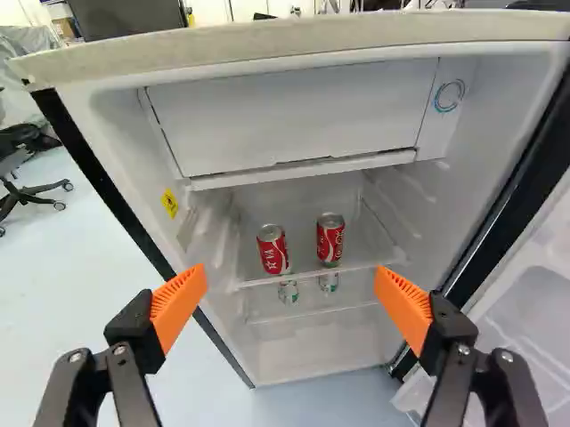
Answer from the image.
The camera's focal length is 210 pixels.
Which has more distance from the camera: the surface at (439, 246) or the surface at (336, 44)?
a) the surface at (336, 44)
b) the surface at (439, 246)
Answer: b)
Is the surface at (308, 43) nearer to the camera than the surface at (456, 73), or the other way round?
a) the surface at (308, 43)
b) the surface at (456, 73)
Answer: a)
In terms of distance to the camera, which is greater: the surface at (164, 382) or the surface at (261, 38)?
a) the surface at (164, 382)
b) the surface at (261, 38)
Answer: a)
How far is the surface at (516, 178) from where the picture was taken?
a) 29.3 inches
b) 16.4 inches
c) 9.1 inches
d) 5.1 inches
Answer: c)
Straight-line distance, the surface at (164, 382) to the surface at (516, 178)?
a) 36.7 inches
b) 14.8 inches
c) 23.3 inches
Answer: a)
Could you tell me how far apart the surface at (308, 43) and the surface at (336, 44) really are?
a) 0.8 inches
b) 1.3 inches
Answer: a)
